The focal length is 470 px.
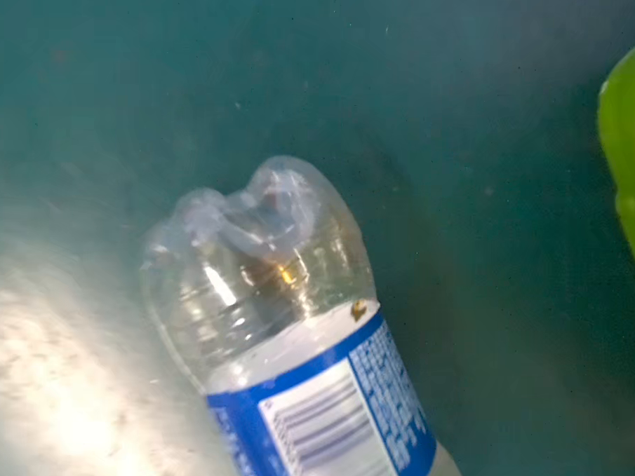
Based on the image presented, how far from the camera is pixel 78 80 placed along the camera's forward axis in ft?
0.55

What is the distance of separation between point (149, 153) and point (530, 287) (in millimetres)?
146

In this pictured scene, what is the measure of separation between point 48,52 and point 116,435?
12.9 cm

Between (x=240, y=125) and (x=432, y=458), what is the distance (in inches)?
4.71

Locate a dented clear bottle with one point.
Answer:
(323, 437)

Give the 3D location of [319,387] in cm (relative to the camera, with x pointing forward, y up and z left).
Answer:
(11.6, -3.5, 0.0)

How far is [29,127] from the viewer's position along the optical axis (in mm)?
164

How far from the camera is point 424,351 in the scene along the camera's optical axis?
17.4 cm

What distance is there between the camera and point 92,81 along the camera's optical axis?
167 mm

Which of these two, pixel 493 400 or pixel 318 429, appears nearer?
pixel 318 429

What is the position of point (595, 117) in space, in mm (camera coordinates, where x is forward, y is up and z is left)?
(183, 41, -102)

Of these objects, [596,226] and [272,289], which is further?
[596,226]

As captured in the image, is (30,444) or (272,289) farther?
(30,444)

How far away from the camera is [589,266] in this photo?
180 mm

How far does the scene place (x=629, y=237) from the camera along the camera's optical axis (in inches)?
6.97

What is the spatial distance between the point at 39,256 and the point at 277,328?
10.0 cm

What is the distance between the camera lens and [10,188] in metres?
0.16

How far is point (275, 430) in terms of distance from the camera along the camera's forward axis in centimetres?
11.6
